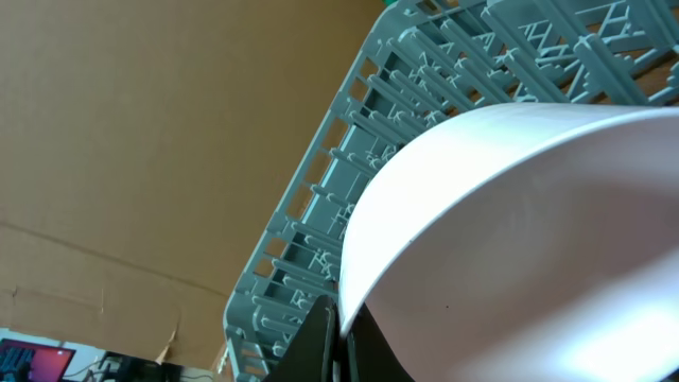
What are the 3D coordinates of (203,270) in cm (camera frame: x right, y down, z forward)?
(-24.5, 13.9, 61.3)

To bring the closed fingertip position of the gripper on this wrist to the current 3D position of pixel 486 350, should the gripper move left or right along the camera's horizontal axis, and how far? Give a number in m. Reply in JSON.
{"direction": "right", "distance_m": 0.059}

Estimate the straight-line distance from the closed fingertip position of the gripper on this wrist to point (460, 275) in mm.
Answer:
64

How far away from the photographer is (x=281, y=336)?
46.8 centimetres

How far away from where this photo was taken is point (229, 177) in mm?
611

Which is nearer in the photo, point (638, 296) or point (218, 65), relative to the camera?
point (638, 296)

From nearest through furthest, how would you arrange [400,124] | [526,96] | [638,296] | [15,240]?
[638,296] < [526,96] < [400,124] < [15,240]

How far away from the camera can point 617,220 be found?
12.6 cm

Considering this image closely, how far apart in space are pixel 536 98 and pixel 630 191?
0.665 ft

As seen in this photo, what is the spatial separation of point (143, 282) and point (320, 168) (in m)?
0.367

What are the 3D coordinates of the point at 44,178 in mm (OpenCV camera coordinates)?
(-434, -19, 500)

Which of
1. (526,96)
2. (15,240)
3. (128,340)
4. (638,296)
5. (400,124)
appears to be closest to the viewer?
(638,296)

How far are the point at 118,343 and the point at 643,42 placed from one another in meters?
0.768

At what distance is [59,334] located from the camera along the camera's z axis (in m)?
0.540

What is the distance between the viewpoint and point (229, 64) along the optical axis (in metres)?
0.585

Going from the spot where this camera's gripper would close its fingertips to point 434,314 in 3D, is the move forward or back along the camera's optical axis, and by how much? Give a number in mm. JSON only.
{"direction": "forward", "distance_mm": 42}

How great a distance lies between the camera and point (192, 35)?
554mm

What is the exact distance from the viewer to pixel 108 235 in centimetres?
54.5

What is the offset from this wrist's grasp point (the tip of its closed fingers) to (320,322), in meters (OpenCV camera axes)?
(-0.003, -0.005, -0.018)

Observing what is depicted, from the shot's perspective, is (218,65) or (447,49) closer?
(447,49)

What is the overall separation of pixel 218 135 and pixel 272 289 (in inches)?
11.09

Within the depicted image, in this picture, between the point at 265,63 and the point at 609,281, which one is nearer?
the point at 609,281

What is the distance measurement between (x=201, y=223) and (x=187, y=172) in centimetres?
9.1

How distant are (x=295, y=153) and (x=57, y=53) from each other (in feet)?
1.246

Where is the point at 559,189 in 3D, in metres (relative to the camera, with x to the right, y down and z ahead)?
(0.079, -0.001, 0.124)

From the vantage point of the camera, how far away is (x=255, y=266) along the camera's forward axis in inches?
18.82

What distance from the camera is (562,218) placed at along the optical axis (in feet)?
0.429
